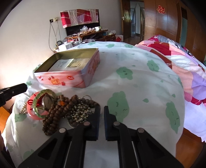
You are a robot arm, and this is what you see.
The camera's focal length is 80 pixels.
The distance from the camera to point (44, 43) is 0.974 meters.
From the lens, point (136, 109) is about 0.132 meters away.
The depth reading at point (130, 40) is 2.716 meters.
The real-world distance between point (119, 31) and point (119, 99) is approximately 3.075 meters.
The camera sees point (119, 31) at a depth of 2.294 meters.
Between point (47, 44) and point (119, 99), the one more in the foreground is point (119, 99).
